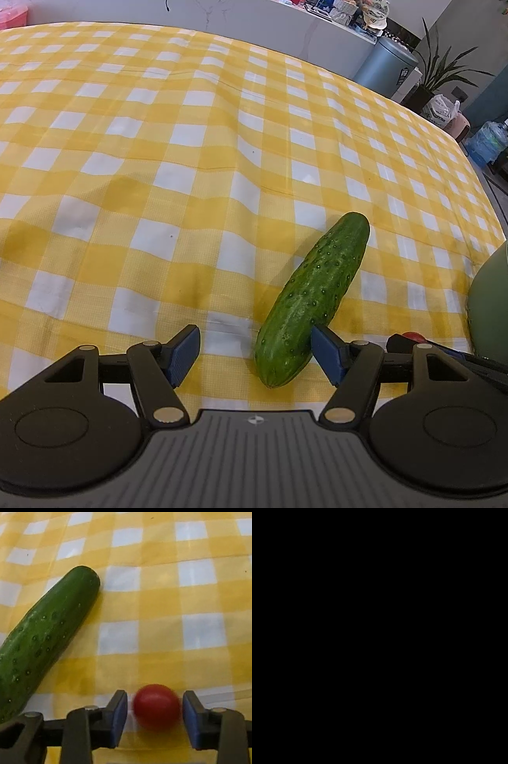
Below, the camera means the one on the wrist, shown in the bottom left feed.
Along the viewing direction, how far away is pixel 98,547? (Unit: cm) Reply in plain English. Pixel 98,547 appears at a camera distance of 25.9 centimetres.
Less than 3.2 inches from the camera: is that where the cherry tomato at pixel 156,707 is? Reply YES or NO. NO
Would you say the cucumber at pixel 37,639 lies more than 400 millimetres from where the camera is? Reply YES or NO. NO
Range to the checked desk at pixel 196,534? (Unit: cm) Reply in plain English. Measured from the camera, the checked desk at pixel 196,534 is 23.6 centimetres away.
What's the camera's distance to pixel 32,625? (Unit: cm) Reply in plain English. The range from the camera to pixel 32,625 is 18.5 centimetres.
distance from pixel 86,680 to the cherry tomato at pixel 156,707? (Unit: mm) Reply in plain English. Measured point to point, pixel 86,680 and the cherry tomato at pixel 156,707 are 74 millimetres apart.
